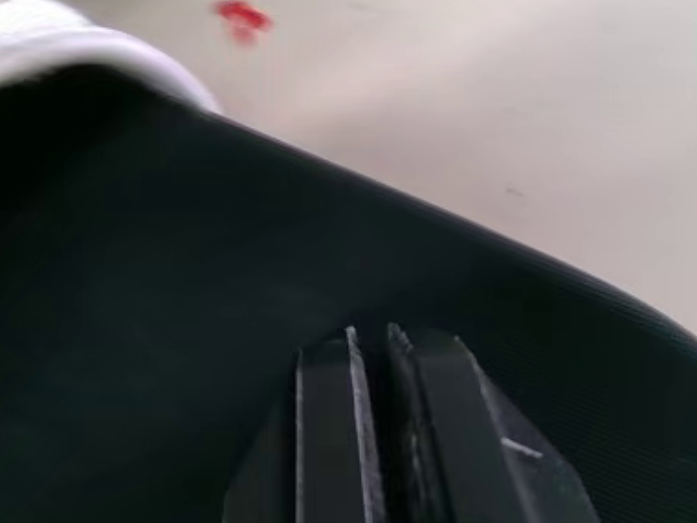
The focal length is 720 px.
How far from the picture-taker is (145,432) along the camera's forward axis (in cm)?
9.8

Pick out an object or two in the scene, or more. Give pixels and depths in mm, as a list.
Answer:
- insole (98, 410): 100 mm

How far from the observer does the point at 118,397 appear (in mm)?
101

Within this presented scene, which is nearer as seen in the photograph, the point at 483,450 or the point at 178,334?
the point at 483,450

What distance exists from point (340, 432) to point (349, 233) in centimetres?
4.8

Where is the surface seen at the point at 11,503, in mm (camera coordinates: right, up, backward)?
(-46, -33, -93)

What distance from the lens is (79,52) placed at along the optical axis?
110 millimetres

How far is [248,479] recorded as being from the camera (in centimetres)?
6.9

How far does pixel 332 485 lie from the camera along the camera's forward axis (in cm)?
6.5

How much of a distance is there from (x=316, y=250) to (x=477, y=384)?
0.142ft

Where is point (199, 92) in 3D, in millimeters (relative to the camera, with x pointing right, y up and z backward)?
(-28, 31, -134)

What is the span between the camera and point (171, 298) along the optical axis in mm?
109

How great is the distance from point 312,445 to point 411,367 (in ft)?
0.05

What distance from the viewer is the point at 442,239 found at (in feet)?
0.38

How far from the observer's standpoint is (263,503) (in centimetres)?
6.6

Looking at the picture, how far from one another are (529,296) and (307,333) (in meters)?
0.03

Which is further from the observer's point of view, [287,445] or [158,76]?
[158,76]
